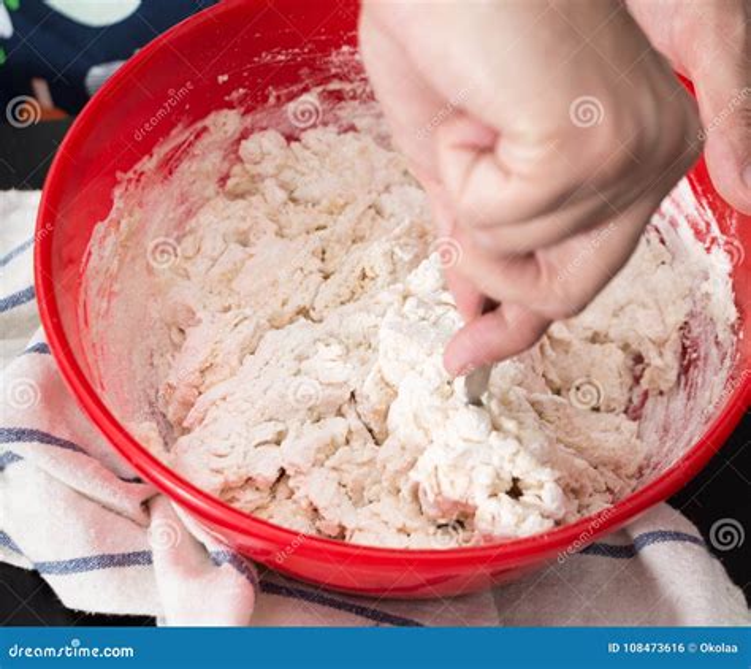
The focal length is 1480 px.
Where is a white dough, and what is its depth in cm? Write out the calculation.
Location: (371, 376)
Edges: (157, 290), (642, 443)
Apparent size = √((642 - 157)² + (443 - 290)²) = 509 px
Real size ≈ 20.0 cm
Distance from the camera = focal length · real size / apparent size = 1480 · 20.0 / 509 = 58.2 cm
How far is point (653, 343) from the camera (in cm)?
60.2
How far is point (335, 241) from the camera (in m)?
0.624
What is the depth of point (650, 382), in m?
0.596
